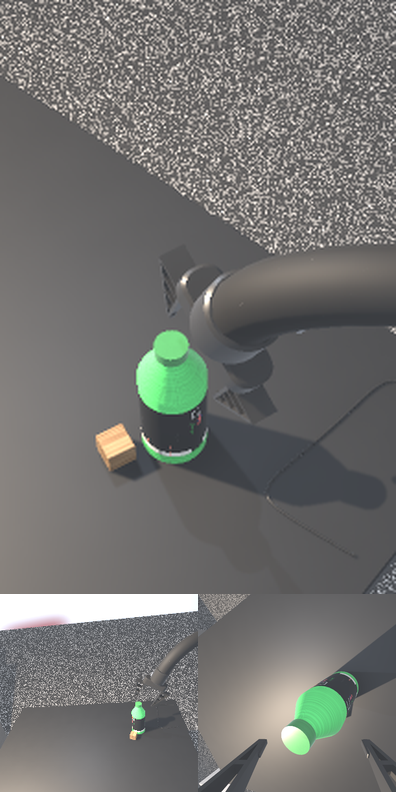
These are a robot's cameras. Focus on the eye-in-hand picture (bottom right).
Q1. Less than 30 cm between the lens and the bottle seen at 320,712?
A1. yes

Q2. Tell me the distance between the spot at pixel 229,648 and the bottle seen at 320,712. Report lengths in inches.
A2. roughly 13.9 in

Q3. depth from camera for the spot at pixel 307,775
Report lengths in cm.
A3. roughly 39.6 cm

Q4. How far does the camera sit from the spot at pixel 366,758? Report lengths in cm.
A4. roughly 27.5 cm

